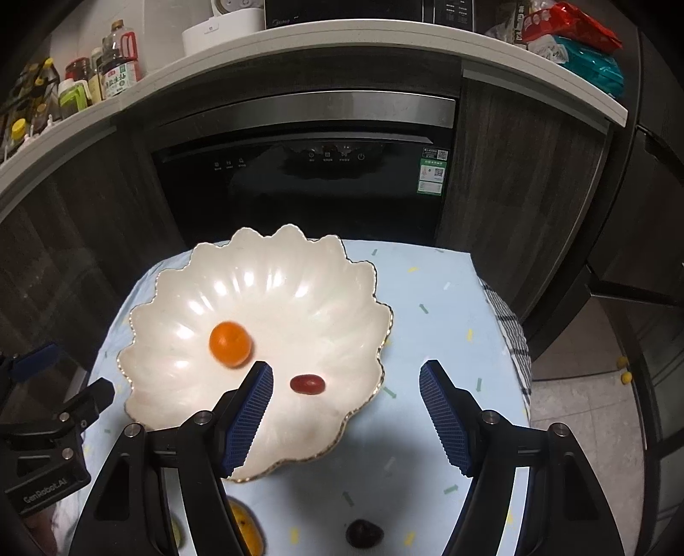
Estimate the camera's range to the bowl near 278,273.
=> 32.1 centimetres.
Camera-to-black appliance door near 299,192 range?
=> 45.1 centimetres.
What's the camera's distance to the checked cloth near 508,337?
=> 27.5 centimetres.
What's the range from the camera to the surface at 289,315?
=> 30.5 centimetres.
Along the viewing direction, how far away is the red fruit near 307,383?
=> 23.1 centimetres.
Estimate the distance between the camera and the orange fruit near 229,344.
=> 24.3 centimetres.
